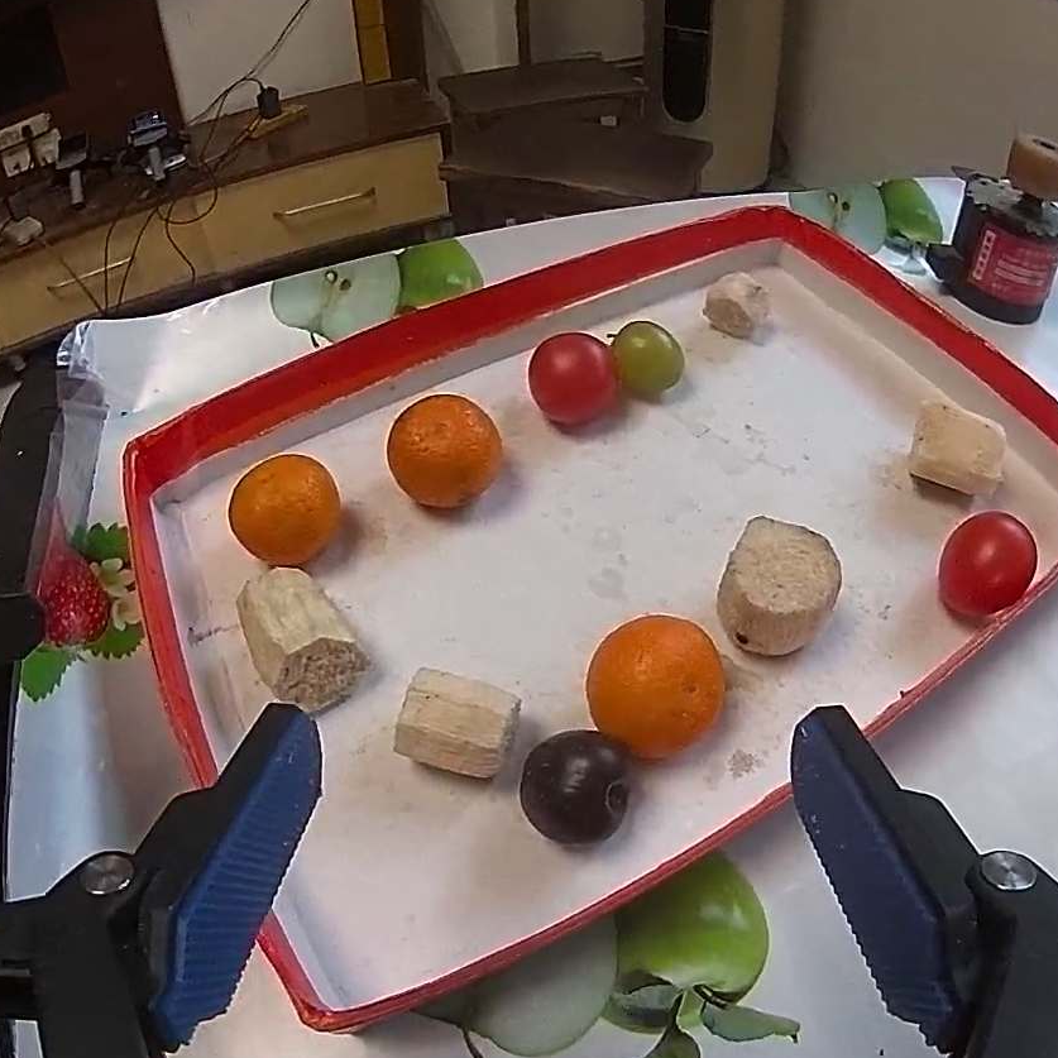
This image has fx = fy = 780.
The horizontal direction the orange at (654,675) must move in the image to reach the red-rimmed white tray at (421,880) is left.
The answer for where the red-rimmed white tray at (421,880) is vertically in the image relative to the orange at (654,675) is down.
